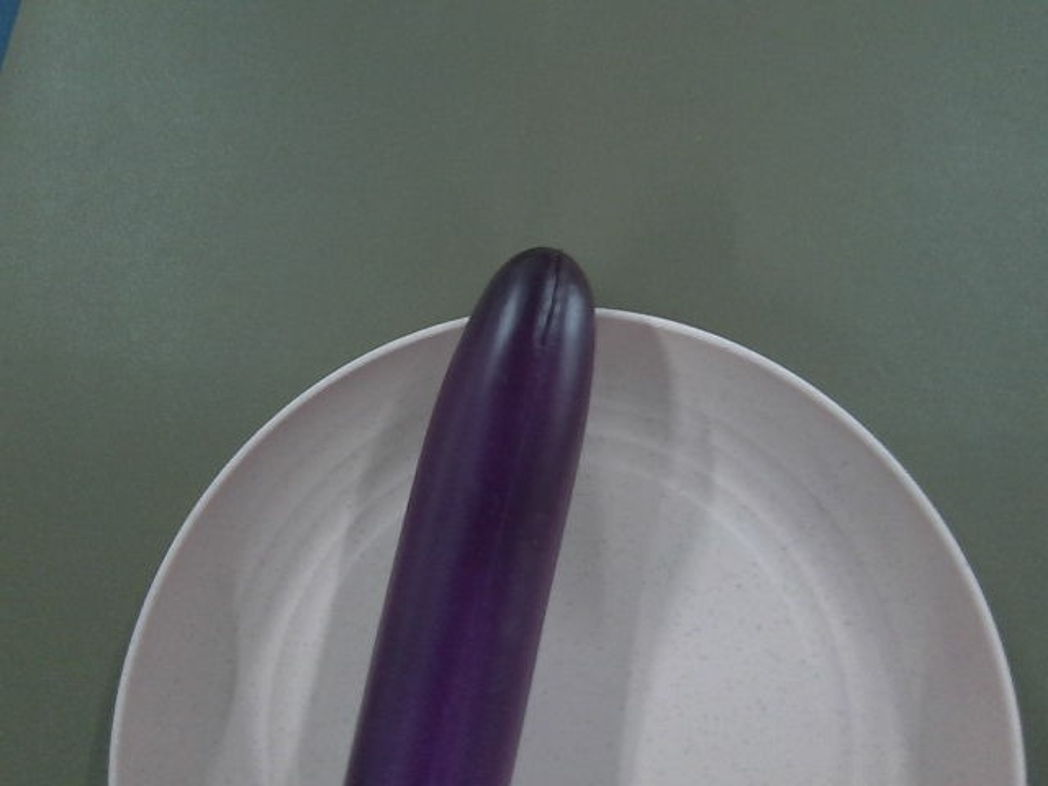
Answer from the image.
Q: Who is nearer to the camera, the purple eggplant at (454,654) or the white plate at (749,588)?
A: purple eggplant
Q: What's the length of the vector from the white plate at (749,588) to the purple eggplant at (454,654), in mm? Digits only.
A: 90
